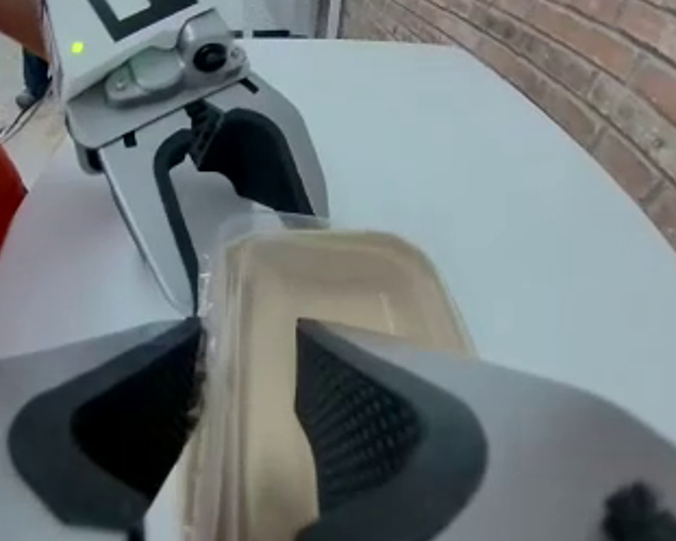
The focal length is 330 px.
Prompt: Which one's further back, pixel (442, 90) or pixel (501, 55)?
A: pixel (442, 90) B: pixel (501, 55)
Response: B

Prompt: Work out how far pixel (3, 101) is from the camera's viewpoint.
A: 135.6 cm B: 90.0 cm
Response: A

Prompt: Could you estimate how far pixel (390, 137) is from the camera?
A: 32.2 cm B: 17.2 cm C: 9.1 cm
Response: A

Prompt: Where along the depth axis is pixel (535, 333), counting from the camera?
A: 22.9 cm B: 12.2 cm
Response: A

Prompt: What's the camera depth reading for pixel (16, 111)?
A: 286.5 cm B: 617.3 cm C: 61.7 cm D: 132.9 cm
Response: D

